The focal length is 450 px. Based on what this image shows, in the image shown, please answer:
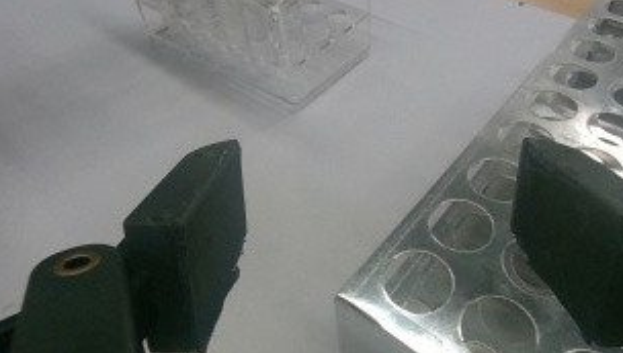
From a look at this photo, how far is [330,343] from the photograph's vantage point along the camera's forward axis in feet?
0.60

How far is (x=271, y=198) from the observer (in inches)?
9.37

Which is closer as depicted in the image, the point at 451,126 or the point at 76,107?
the point at 451,126

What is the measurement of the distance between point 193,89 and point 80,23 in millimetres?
144

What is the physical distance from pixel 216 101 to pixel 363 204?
0.417 feet

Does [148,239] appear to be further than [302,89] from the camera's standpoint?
No

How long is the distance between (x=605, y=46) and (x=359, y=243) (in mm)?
142

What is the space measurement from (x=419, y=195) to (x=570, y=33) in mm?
105

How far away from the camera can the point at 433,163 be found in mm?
246

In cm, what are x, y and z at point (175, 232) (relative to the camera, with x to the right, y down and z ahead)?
(-2.1, 0.9, 7.1)

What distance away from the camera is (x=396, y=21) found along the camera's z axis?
1.139ft

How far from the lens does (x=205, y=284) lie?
7.9cm

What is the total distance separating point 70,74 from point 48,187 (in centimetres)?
10.9

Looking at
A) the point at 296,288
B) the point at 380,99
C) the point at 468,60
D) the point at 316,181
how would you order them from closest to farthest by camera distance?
the point at 296,288 < the point at 316,181 < the point at 380,99 < the point at 468,60

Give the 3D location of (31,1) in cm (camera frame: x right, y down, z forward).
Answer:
(-24.2, -15.3, 40.5)

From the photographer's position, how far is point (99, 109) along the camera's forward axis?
11.73 inches

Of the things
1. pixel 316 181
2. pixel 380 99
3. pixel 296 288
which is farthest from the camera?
pixel 380 99

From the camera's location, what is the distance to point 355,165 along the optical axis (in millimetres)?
249

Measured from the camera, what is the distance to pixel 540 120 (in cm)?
15.6

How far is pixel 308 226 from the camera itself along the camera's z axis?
224mm

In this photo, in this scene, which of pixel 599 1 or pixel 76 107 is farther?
pixel 76 107

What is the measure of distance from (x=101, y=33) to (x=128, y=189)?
6.97 inches

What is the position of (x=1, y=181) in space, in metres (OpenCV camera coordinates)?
(-0.171, 0.003, 0.261)
